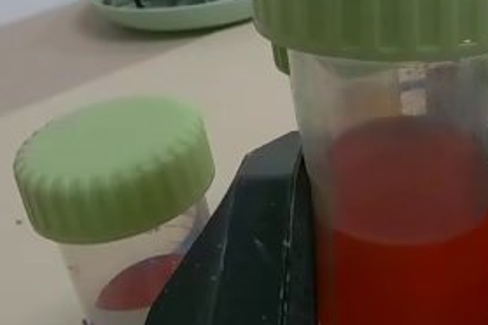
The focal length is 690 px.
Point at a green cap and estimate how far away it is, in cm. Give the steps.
Location: (109, 172)
Edge pixels: (22, 200), (206, 139)
Size in pixels = sqrt((206 - 22)^2 + (200 - 139)^2) = 194 px
Physical size: about 3.4 cm
Depth = focal length * physical size / size in pixels = 690 * 3.4 / 194 = 12.1 cm
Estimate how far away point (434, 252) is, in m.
0.075
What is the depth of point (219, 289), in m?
0.064
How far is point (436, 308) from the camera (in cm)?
7.9
